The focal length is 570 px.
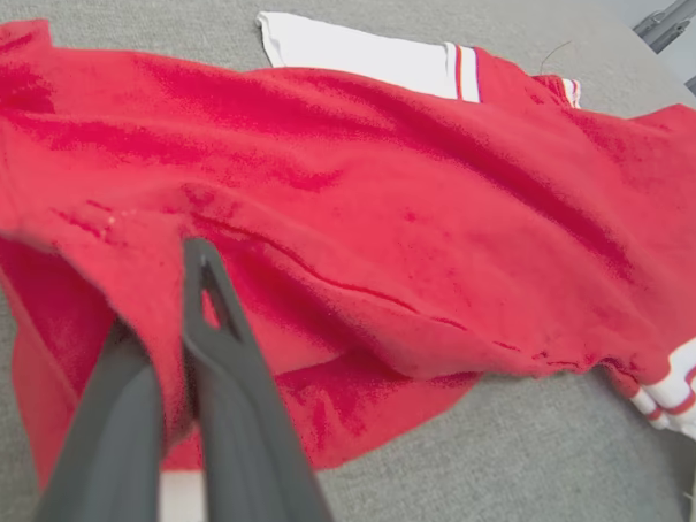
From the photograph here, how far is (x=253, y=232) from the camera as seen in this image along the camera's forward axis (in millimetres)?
157

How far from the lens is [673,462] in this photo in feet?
0.902

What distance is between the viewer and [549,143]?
282 mm

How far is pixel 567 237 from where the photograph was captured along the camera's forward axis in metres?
0.267

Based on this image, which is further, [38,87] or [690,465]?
[690,465]

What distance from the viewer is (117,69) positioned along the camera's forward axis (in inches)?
7.16

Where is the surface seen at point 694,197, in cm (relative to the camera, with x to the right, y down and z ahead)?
(16.8, -3.3, 32.8)

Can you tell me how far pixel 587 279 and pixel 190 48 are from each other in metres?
0.194

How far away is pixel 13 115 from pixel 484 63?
266 millimetres

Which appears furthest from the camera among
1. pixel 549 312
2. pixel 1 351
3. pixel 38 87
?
pixel 549 312

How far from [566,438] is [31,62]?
0.782 ft

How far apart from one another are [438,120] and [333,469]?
14.2 centimetres

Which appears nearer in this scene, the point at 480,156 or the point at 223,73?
the point at 223,73

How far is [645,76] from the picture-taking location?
0.500 meters

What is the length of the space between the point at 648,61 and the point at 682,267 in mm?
288

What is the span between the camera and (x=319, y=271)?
167 mm

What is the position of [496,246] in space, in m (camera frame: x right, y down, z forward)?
(0.055, -0.006, 0.239)

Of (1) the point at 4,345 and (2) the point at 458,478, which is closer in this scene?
(1) the point at 4,345

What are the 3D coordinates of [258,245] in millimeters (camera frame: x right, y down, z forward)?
(-25, -4, 158)

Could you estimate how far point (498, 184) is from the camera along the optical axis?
0.259 meters

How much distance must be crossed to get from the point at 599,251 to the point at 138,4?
23.3 centimetres

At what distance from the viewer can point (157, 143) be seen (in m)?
0.174

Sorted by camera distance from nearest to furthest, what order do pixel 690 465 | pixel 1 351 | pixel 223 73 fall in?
pixel 1 351 → pixel 223 73 → pixel 690 465
